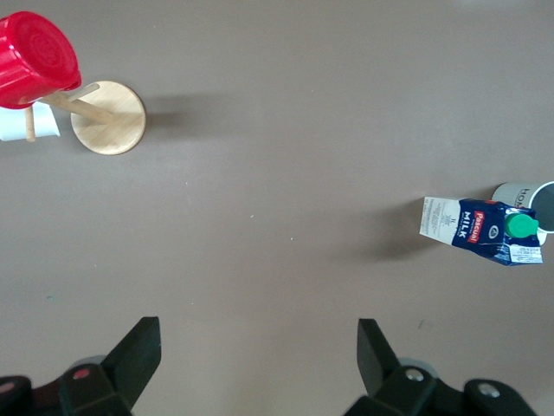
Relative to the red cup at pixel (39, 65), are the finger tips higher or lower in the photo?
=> Lower.
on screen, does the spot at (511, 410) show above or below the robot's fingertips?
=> Below.
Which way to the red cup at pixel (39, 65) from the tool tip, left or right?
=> Left.
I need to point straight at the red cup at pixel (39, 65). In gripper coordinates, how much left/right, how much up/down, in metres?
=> Left: 0.207 m, up: 0.182 m.
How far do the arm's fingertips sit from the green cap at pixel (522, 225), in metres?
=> 0.413 m.
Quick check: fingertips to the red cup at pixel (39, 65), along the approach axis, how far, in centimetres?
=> 15.3 cm.
